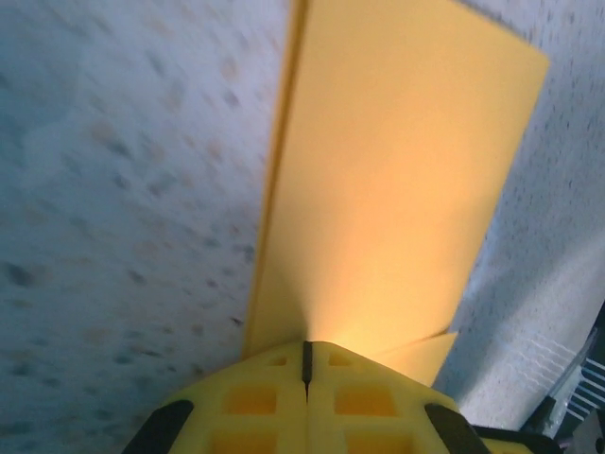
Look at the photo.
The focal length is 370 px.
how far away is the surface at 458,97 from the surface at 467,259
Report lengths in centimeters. Looks like 6.8 cm.
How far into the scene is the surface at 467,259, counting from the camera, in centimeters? Its depth is about 14.5 cm.
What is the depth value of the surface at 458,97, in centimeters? The camera is 10.3 cm from the surface at 458,97.
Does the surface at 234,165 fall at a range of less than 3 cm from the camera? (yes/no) No
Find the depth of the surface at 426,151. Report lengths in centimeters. It's 10.3 cm away.
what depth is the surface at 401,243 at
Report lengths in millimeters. Close to 110 mm.
